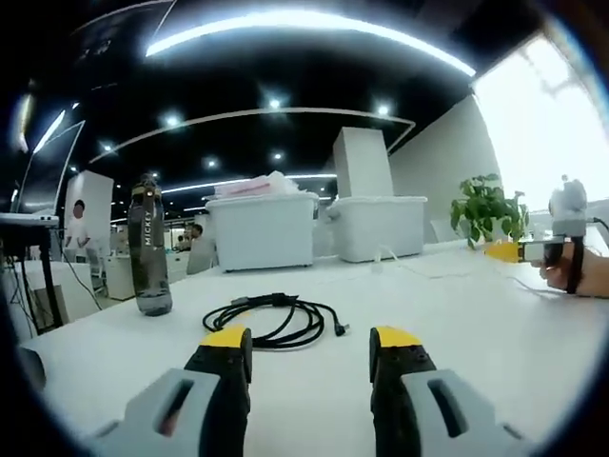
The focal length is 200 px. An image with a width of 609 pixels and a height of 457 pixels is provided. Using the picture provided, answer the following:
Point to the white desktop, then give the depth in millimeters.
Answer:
[457,314], 188 millimeters

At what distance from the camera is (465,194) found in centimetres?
71.7

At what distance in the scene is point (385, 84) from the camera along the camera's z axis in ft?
6.918

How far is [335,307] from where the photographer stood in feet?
0.977

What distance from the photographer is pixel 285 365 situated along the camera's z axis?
15.1cm

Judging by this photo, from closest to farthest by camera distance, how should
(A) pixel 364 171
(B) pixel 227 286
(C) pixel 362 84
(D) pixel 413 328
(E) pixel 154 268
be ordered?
(D) pixel 413 328 → (E) pixel 154 268 → (B) pixel 227 286 → (C) pixel 362 84 → (A) pixel 364 171

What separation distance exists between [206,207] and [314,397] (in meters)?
0.737

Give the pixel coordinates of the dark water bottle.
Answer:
(149, 246)

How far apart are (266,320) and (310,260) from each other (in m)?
0.504

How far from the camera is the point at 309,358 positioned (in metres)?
0.162

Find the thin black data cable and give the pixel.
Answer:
[276, 319]

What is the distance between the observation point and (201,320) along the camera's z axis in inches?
9.89

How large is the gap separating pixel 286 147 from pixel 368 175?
1.972 metres

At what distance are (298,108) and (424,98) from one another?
6.488 ft

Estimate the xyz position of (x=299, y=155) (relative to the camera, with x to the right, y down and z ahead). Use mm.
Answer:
(-282, -1765, 4420)

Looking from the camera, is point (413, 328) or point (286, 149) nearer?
point (413, 328)

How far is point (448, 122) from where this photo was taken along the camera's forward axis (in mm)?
2275

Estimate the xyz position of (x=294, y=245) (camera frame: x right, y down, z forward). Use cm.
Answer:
(-6.3, 4.9, 74.5)

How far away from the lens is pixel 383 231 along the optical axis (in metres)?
0.743

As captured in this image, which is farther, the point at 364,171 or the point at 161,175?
the point at 161,175
